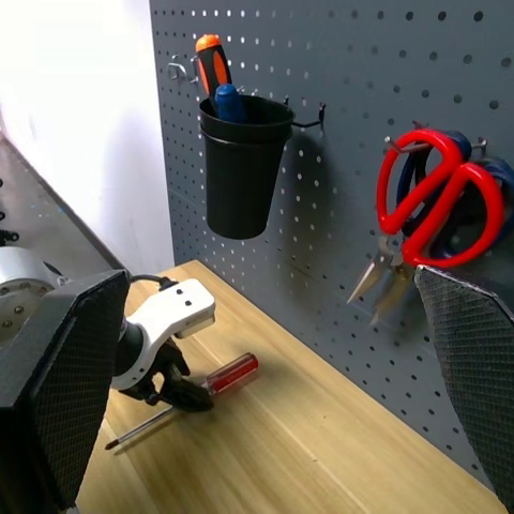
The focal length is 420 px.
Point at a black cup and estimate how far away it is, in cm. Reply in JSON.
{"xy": [244, 152], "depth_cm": 35.0}
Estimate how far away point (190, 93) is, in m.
0.557
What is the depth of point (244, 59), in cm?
43.8
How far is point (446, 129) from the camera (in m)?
0.296
